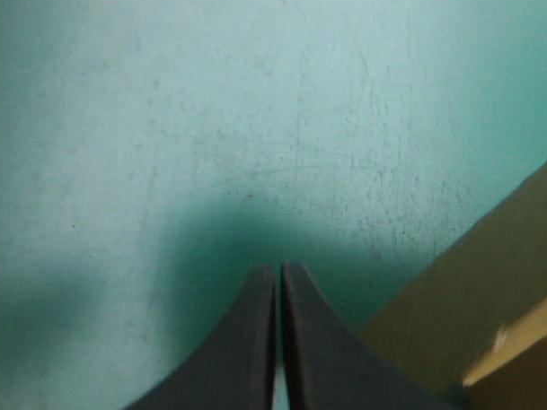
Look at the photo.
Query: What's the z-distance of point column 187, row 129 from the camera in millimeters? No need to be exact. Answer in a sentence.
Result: That's 223 mm.
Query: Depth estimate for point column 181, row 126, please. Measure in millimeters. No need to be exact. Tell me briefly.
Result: About 222 mm from the camera.
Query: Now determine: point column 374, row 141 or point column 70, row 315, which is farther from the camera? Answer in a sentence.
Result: Point column 374, row 141 is further away.
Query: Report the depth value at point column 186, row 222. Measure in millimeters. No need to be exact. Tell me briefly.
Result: About 219 mm from the camera.
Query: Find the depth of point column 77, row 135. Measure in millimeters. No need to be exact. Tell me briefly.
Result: Roughly 192 mm from the viewpoint.
